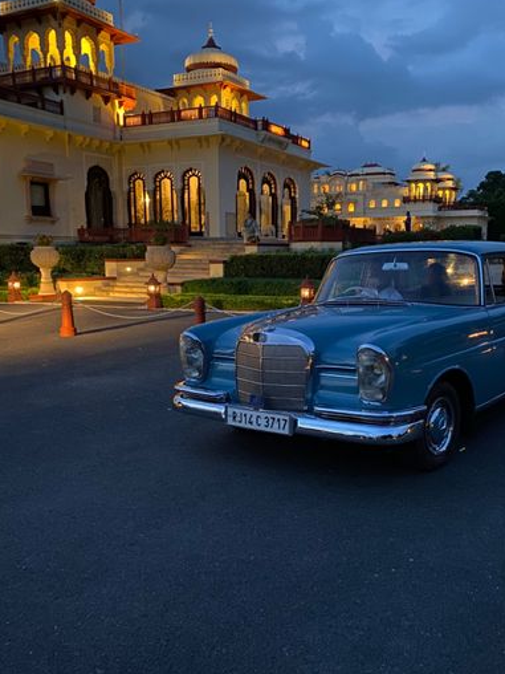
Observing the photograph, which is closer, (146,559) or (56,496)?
(146,559)

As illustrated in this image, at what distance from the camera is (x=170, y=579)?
3018mm

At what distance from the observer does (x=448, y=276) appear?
17.1 feet

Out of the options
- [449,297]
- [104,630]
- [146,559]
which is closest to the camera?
[104,630]

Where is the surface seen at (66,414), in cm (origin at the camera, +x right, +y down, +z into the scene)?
(-187, 79, 627)

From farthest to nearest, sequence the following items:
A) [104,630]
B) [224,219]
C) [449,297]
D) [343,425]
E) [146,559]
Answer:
[224,219] → [449,297] → [343,425] → [146,559] → [104,630]

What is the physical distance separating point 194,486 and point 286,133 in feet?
108

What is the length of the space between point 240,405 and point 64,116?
2724 centimetres

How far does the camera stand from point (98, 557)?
3265 millimetres

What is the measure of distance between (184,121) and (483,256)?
26.9 m

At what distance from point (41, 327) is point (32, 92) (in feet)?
68.7

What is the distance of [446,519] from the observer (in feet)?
11.8

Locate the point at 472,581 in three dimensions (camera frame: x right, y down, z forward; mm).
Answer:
(1066, 1185, 2908)

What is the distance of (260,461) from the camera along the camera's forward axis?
4710mm

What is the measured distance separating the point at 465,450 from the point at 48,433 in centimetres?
366

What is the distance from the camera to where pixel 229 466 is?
4.61 meters

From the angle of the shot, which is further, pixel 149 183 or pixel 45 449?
pixel 149 183

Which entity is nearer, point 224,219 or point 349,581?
point 349,581

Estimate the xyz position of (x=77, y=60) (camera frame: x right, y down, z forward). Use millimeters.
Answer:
(-8353, -13201, 30378)

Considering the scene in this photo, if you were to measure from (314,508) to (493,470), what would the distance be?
1.48m

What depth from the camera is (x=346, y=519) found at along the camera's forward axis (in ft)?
11.9

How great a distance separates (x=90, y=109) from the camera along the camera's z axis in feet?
98.5

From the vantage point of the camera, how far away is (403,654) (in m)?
2.40
